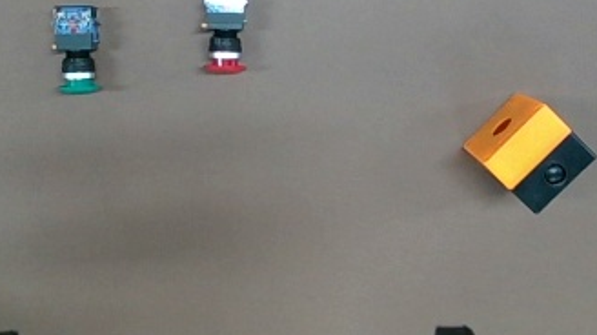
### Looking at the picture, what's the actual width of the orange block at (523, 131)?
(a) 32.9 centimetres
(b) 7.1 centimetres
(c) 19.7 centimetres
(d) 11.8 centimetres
b

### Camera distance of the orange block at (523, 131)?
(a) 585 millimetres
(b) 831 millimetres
a

